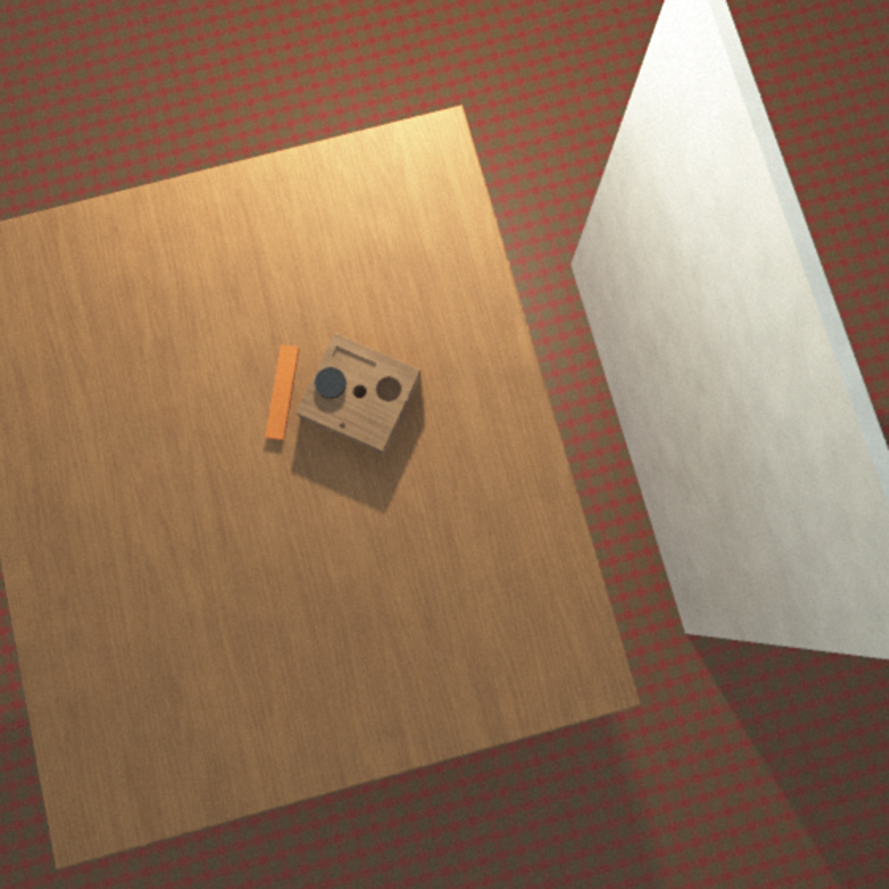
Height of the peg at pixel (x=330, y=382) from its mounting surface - 0.3 in
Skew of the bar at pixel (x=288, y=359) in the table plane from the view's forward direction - 9°
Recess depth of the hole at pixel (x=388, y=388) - 0.6 in
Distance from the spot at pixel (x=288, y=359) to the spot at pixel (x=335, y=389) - 3.5 in
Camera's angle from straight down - 10°
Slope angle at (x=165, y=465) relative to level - 0°
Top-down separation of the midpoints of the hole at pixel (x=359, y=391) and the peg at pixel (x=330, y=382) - 1.5 in
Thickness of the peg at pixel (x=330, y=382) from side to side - 1.6 in
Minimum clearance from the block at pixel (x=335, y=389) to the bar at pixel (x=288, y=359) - 0.6 in
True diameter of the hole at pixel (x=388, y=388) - 1.3 in
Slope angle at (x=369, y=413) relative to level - 0°
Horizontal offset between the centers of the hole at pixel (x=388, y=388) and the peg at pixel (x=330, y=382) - 2.9 in
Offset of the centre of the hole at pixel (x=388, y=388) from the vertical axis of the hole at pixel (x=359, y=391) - 1.5 in
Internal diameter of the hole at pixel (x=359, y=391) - 0.7 in
